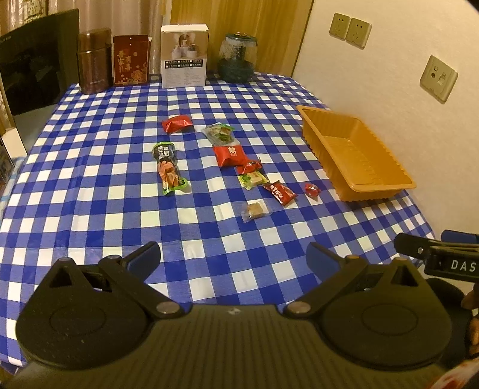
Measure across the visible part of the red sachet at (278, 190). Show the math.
Real size ~ 4.4 cm
Opposite edges: (271, 183), (290, 201)
Size in pixels = sqrt((290 - 271)**2 + (201 - 183)**2) = 26 px
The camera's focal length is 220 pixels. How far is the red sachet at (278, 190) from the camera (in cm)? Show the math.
Depth = focal length * real size / size in pixels = 220 * 4.4 / 26 = 37.2 cm
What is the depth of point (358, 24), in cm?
45.4
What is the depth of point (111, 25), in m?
1.026
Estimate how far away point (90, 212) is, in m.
0.287
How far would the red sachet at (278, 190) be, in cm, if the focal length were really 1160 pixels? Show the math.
Depth = focal length * real size / size in pixels = 1160 * 4.4 / 26 = 196.3 cm
